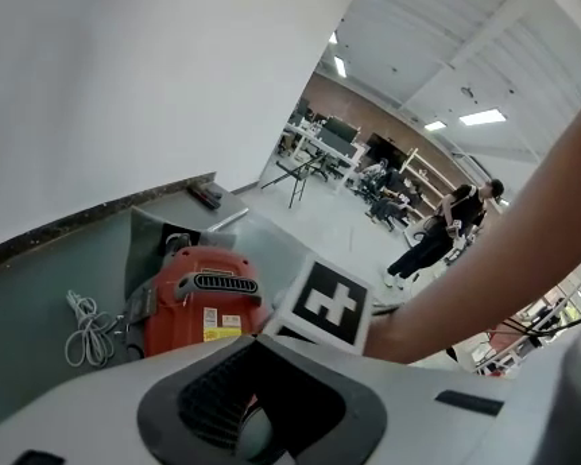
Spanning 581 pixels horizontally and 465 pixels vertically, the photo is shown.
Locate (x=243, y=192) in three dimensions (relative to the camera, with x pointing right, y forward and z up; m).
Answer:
(-0.530, 2.251, 0.466)

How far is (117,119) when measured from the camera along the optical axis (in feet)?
1.744

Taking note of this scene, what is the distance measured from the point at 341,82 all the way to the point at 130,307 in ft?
20.871

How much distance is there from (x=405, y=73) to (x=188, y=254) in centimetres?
508.5

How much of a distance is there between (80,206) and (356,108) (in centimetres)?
605.5

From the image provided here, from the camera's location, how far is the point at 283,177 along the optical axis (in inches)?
103.03

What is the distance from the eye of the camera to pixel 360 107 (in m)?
4.939

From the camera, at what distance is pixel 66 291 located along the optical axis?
0.422 m

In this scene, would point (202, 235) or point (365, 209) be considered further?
point (365, 209)

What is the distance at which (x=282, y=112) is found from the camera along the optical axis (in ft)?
6.123

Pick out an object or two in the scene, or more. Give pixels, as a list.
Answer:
- person [454,219]

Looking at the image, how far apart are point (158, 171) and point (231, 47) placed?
757mm

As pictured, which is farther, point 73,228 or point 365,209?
point 365,209

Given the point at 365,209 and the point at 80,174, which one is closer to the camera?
the point at 80,174

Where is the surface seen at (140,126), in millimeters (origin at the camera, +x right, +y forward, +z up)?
(-604, 648, 455)

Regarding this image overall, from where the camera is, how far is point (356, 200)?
487.0cm

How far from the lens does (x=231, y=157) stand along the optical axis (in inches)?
59.94

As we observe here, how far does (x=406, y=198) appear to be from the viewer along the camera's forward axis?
15.065 ft
